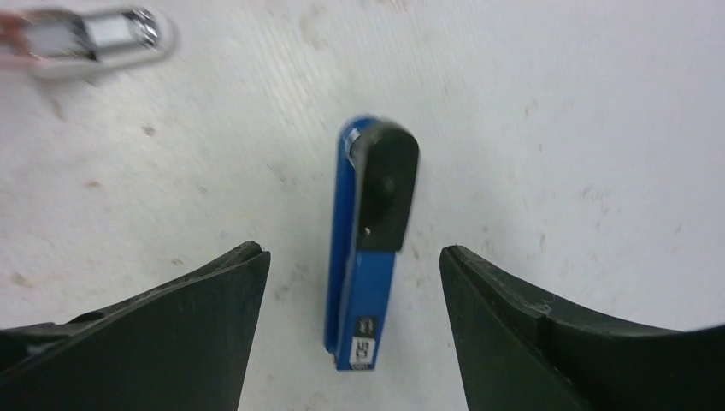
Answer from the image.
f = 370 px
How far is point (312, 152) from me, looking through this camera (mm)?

228 millimetres.

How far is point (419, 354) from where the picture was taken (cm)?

26.5 centimetres.

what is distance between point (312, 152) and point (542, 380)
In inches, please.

7.2 inches.

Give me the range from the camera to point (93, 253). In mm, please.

209 millimetres.

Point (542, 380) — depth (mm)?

70 millimetres.

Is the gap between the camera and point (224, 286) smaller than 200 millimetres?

Yep.

